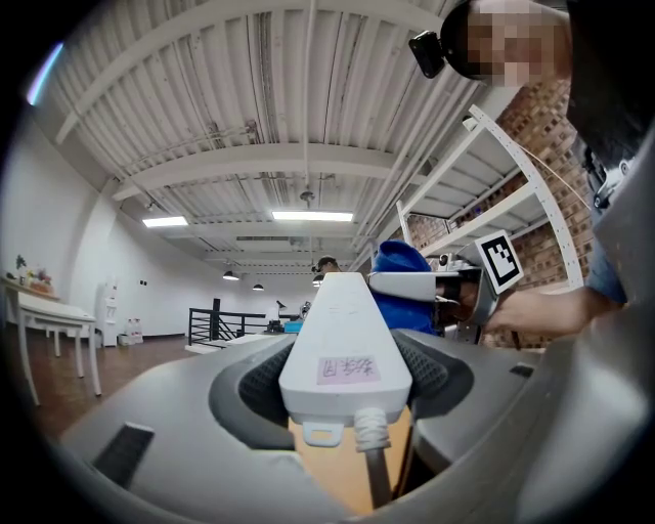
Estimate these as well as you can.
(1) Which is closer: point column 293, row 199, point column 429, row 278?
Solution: point column 429, row 278
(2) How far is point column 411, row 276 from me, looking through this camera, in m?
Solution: 0.14 metres
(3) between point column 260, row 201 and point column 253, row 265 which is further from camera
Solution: point column 253, row 265
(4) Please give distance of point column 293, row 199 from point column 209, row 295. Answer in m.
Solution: 3.84 metres
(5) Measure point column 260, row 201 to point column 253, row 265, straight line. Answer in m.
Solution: 2.48 metres
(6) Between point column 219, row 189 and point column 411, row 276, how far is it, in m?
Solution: 3.06 metres
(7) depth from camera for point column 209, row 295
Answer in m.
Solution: 3.73 metres
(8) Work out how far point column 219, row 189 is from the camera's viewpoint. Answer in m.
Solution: 2.11 metres
